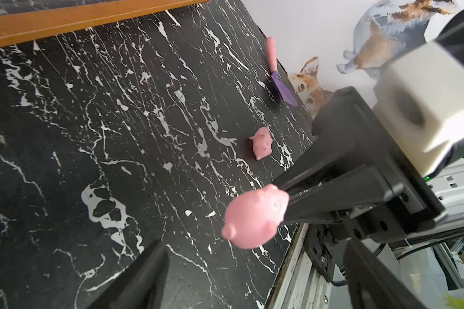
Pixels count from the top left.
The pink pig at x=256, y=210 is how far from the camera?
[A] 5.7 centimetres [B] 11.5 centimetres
[B]
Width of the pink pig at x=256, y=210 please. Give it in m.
0.027 metres.
